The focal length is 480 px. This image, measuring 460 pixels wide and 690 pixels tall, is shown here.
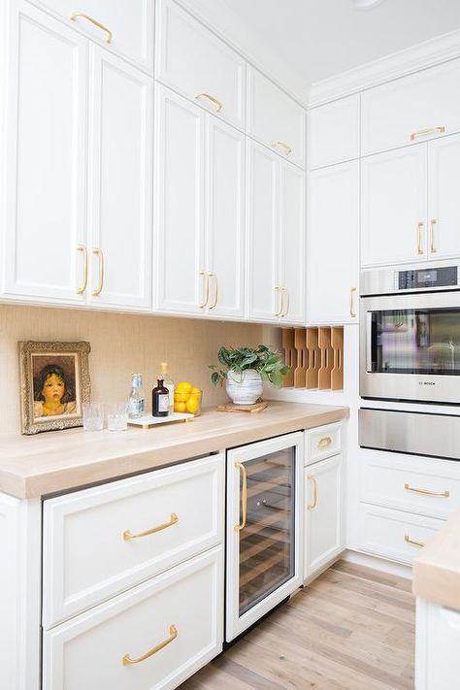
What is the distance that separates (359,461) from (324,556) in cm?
53

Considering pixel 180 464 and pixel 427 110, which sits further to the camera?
pixel 427 110

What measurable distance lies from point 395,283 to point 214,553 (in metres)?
1.58

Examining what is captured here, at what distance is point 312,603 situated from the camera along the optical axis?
7.29 feet

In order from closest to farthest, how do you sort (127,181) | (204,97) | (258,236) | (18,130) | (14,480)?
(14,480) < (18,130) < (127,181) < (204,97) < (258,236)

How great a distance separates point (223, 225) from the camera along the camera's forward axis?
86.1 inches

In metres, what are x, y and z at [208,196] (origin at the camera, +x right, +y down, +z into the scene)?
(-0.10, -0.65, 2.08)

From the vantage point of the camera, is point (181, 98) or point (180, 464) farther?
point (181, 98)

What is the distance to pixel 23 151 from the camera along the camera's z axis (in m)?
1.42

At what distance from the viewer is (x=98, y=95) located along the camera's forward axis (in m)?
1.62

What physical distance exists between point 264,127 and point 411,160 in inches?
30.2

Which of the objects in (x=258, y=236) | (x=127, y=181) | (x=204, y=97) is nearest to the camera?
(x=127, y=181)

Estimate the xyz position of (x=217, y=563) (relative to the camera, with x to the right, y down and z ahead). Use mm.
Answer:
(-44, 793, 1735)

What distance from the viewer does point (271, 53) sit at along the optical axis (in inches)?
94.9

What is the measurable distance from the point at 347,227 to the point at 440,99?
0.74m

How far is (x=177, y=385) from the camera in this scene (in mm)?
2336

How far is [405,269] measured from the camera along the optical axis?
8.00ft

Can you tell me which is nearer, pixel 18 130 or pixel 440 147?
pixel 18 130

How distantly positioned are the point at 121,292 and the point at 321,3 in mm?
1531

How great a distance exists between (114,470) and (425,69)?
2400mm

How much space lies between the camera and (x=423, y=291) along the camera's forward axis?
2.37 m

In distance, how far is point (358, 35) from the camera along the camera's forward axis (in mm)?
2273

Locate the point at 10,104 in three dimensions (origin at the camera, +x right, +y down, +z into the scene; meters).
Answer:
(-0.63, -0.69, 1.38)
